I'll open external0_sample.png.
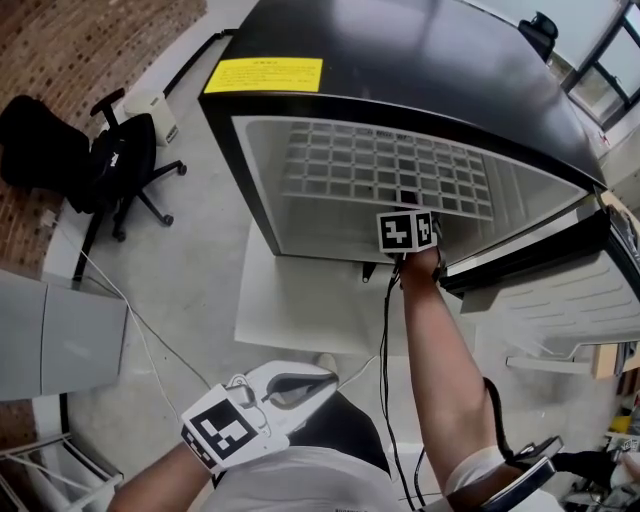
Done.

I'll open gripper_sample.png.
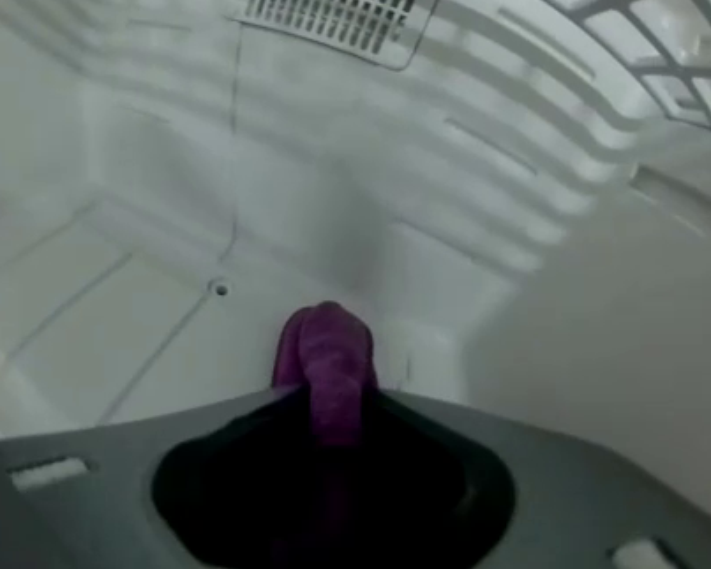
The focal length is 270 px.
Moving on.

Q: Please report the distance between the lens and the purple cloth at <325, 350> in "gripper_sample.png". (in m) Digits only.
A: 0.112
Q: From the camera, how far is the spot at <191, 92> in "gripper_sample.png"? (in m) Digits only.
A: 0.112
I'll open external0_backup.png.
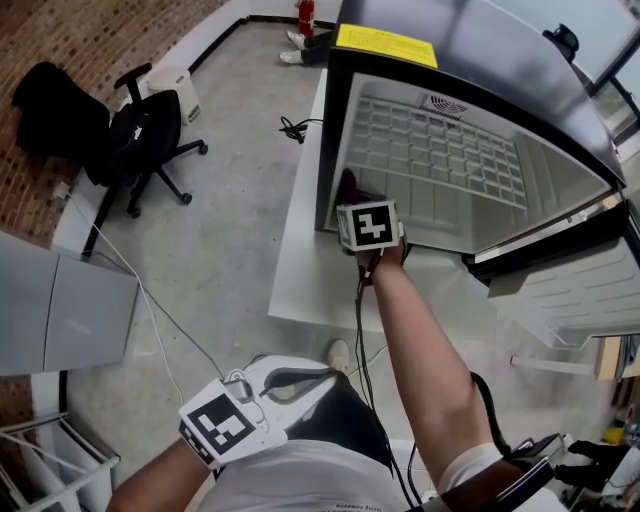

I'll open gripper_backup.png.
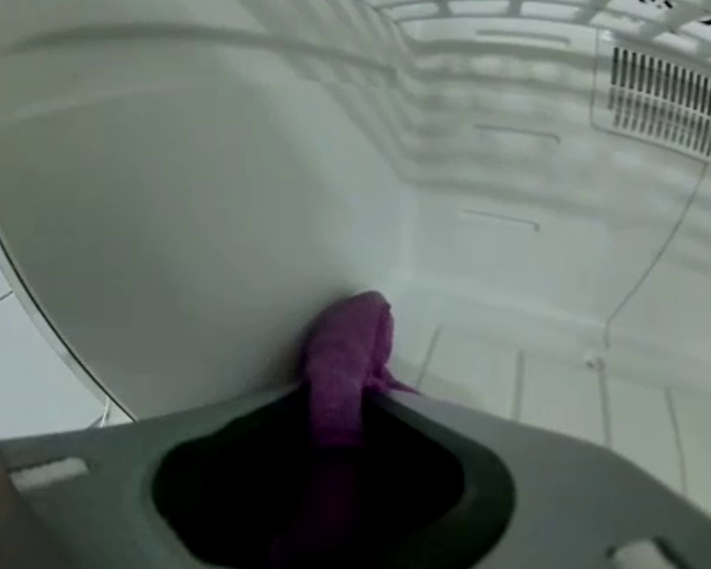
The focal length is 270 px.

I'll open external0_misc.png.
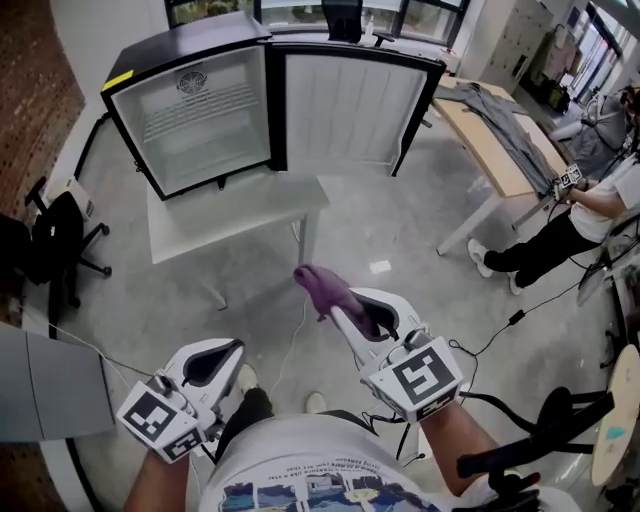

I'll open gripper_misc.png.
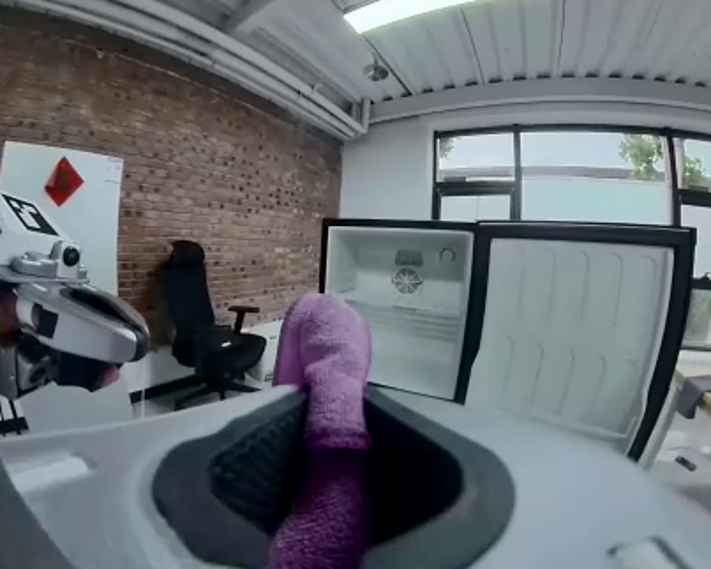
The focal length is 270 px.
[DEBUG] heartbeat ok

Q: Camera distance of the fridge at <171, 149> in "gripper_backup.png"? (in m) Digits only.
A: 0.048
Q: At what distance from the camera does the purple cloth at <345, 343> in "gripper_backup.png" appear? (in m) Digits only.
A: 0.114
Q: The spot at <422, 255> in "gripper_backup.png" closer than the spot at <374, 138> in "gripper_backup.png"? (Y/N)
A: N
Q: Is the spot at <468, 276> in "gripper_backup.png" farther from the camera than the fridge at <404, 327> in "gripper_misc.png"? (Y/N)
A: N
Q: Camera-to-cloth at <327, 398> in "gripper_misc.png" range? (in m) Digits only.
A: 0.099
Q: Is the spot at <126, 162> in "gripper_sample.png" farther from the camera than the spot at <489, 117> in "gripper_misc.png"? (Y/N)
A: N
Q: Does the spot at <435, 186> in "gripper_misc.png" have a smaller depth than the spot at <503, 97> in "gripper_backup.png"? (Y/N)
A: N
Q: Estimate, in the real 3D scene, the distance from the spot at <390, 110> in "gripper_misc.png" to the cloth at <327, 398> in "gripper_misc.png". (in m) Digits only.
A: 3.139
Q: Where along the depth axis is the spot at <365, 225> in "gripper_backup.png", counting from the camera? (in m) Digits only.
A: 0.146
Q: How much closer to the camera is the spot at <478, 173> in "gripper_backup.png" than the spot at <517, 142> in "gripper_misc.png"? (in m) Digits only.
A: 2.085
